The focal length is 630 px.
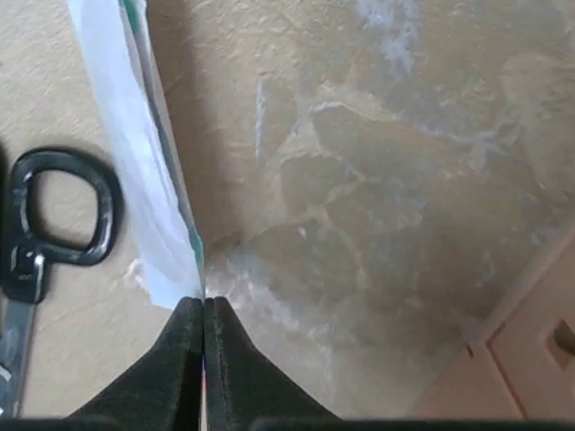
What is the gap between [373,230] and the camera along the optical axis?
16.6 centimetres

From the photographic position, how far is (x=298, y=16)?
0.149 m

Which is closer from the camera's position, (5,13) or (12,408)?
(5,13)

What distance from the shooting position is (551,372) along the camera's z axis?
0.466 feet

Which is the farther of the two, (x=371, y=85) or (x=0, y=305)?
(x=0, y=305)

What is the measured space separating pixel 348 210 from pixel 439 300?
35 mm

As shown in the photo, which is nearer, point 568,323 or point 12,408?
point 568,323

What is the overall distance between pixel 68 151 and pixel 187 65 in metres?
0.038

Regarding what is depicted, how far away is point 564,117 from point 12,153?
0.453 feet

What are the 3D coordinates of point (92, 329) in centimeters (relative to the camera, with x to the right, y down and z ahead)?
(-5.8, 3.4, 17.8)

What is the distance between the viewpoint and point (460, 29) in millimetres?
149

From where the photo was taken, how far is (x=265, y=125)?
0.158 meters

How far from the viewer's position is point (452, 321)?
0.174 metres

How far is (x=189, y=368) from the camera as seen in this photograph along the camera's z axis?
3.78 inches

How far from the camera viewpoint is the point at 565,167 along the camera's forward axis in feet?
0.523

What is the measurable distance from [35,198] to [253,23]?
75mm

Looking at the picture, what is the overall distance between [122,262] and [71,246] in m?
0.015

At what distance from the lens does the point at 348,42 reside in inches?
5.94

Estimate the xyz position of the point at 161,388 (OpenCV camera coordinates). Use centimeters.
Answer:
(-1.8, 2.4, 8.6)

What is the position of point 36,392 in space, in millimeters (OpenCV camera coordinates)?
(-79, 56, 187)

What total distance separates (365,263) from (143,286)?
0.062 m
